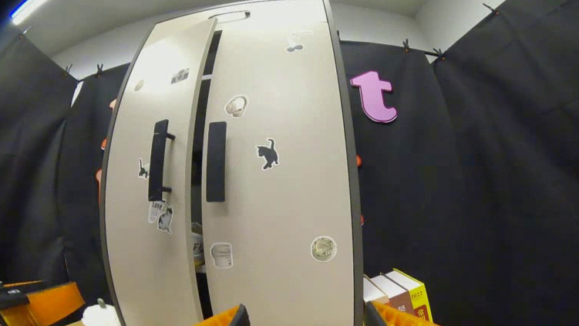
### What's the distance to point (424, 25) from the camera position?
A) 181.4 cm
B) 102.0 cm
A

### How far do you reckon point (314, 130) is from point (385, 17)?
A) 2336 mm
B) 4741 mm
A

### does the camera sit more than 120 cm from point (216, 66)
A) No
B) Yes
A

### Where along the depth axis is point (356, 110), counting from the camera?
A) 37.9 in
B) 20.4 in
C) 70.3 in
A

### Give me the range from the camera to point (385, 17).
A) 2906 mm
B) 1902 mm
B

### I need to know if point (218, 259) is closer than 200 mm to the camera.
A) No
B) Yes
A

